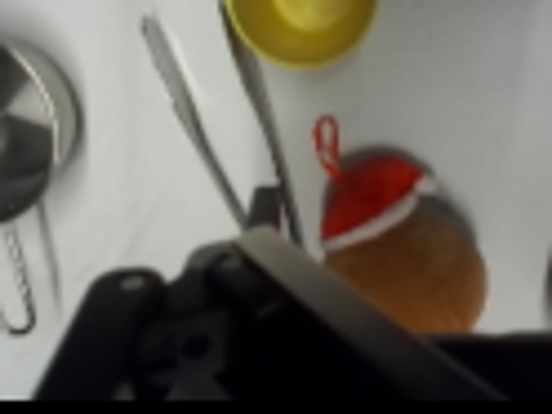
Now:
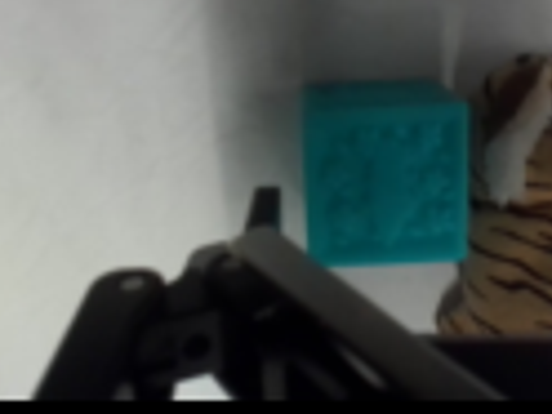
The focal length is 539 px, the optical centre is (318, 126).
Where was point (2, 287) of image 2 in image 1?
[390, 17]
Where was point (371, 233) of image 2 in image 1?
out of view
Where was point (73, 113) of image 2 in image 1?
out of view
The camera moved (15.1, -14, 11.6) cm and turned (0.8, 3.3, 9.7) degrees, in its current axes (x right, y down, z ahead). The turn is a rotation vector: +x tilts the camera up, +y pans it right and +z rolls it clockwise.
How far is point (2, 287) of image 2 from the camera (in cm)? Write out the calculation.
Same point in image 1: (390, 17)
Lens distortion: small
Without the rotation = (390, 17) rotated by (-0.8, -3.3, -9.7) degrees = (340, 17)
Parallax in x = 340 - 2 = 338 px
Pixels from centre = 340 - 318 = 22 px
Depth = (focal length · move right - pixels from centre · move ahead) / parallax = (539 · 15.1 - 22 · 11.6) / 338 = (8138.9 - 255.2) / 338 = 7883.7 / 338 = 23.3 cm
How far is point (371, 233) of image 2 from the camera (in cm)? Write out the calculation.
Same point in image 1: out of view, so can't triangulate
Estimated depth ≈ 18.1 cm
